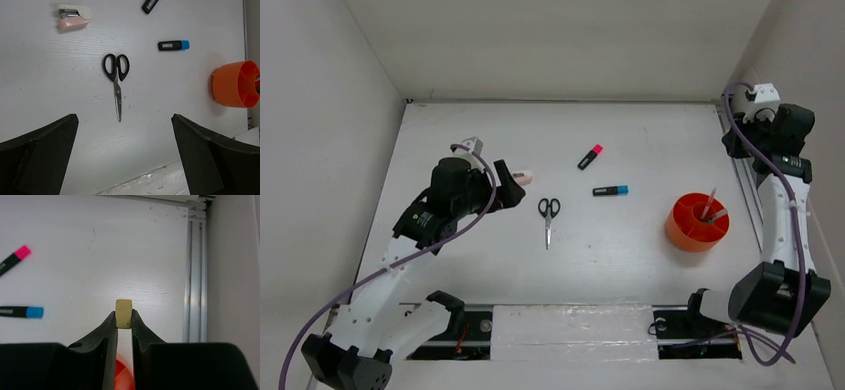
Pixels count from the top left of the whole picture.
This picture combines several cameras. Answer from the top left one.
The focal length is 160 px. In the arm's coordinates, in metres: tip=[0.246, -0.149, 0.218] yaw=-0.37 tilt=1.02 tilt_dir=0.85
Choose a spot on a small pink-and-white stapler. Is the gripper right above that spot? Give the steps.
Small pink-and-white stapler: at (73, 17)
Where the gripper would land: (80, 110)
Error right in the image ≈ -0.021 m
Error up in the image ≈ 0.178 m
Image right, in the arm's axes = (cos(yaw), sin(yaw)) = (cos(-0.37), sin(-0.37)) = (0.932, -0.362)
Image up, in the arm's axes = (-sin(yaw), cos(yaw)) = (0.362, 0.932)
Move = error right · image right + error up · image up = -0.021 · (0.932, -0.362) + 0.178 · (0.362, 0.932) = (0.045, 0.173) m
Target = tip + move = (0.246, -0.149) + (0.045, 0.173) = (0.291, 0.024) m
Length of the move = √(0.045² + 0.173²) = 0.179 m
Lined up (within 0.02 m)? 0.179 ≥ 0.02, so no
